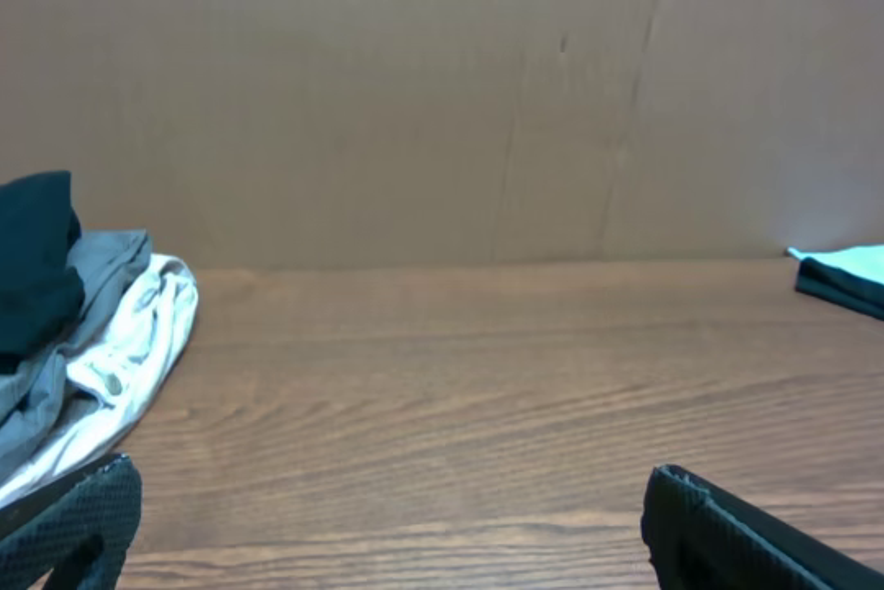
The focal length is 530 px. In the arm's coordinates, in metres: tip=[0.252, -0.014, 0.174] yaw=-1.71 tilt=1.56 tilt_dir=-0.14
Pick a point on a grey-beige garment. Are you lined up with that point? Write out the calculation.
Grey-beige garment: at (2, 412)
Spot straight below the gripper: below the picture
Error right in the picture: about -0.219 m
Error up in the picture: about 0.172 m
Picture right, in the arm's axes = (cos(yaw), sin(yaw)) = (cos(-1.71), sin(-1.71)) = (-0.139, -0.990)
Picture up, in the arm's axes = (-sin(yaw), cos(yaw)) = (0.990, -0.139)
Move = error right * picture right + error up * picture up = -0.219 * (-0.139, -0.990) + 0.172 * (0.990, -0.139) = (0.201, 0.193) m
New position = tip + move = (0.252, -0.014) + (0.201, 0.193) = (0.453, 0.179) m
Length of the move = sqrt(0.201^2 + 0.193^2) = 0.279 m
Lined up (within 0.02 m)? 0.279 >= 0.02, so no
